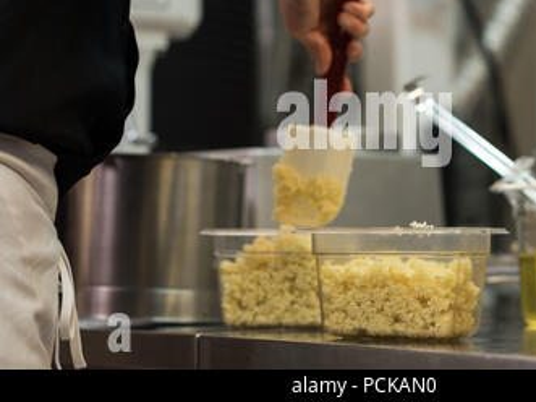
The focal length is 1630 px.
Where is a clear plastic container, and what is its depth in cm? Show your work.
Location: (402, 281)
Edges: (319, 281), (484, 279)
Apparent size = √((484 - 319)² + (281 - 279)²) = 165 px
Actual size ≈ 15.7 cm
Distance = focal length × actual size / apparent size = 1630 × 15.7 / 165 = 155.1 cm
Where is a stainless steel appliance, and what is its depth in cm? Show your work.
Location: (149, 237)
Edges: (81, 320), (212, 159)
Apparent size = √((212 - 81)² + (320 - 159)²) = 208 px
Actual size ≈ 22.9 cm
Distance = focal length × actual size / apparent size = 1630 × 22.9 / 208 = 179.5 cm
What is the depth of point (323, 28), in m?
1.74
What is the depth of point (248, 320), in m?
1.70
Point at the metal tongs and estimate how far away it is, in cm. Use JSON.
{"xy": [484, 149], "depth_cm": 170.3}
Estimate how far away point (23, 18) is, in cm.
138.8
